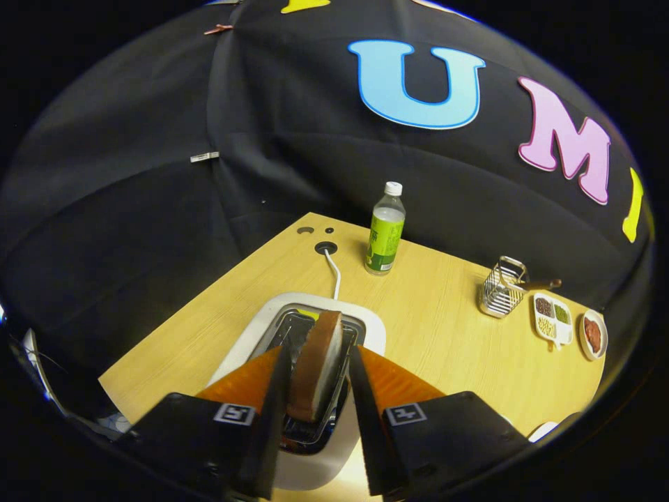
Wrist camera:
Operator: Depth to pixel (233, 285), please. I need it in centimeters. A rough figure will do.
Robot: 44
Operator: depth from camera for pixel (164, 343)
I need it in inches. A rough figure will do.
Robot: 12
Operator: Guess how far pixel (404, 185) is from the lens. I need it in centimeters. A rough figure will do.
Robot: 54
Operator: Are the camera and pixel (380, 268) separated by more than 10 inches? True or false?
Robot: true
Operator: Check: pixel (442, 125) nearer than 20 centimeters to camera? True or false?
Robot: false
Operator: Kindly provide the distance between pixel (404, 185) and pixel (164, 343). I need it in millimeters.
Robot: 665
